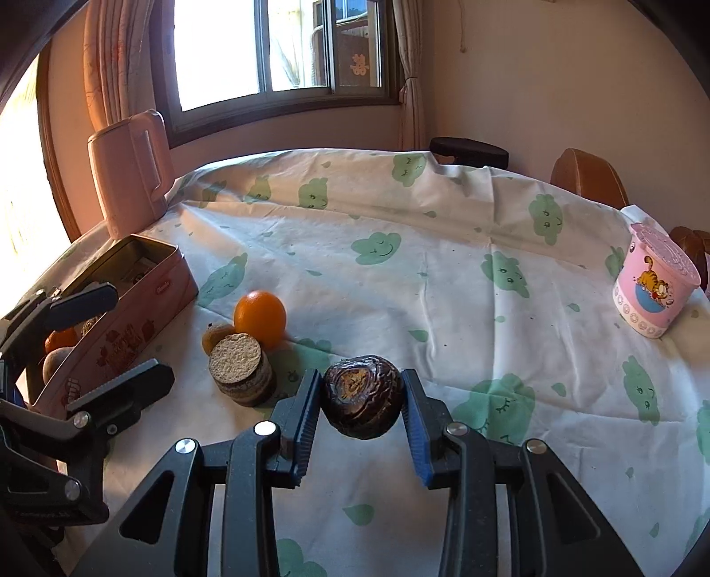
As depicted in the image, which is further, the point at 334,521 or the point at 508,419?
the point at 508,419

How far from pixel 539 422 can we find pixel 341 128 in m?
1.84

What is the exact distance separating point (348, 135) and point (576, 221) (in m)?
1.71

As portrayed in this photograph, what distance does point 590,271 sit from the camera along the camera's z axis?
22.1cm

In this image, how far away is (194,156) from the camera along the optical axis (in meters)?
0.92

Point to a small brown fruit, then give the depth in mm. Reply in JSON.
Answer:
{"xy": [216, 335], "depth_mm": 153}

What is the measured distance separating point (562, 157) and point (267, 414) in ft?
5.85

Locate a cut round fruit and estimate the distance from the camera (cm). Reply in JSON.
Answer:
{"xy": [242, 369], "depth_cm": 12.8}

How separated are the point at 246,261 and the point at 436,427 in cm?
22.4

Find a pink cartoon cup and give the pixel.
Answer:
[655, 286]

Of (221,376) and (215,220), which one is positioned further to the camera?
(215,220)

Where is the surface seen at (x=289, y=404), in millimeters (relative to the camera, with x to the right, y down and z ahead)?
(-25, 36, 93)

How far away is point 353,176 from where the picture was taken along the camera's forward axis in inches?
12.21

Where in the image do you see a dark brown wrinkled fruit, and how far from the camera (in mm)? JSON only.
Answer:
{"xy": [362, 395], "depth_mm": 101}

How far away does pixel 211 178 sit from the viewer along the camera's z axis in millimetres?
376

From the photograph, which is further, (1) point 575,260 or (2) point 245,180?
(2) point 245,180

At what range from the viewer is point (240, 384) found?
125mm

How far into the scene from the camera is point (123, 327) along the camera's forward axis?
15.0cm

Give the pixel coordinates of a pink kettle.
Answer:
[129, 171]

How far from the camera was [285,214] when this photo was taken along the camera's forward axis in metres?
0.31

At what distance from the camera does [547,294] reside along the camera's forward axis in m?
0.20

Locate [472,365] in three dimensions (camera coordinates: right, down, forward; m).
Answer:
(0.070, 0.036, 0.153)
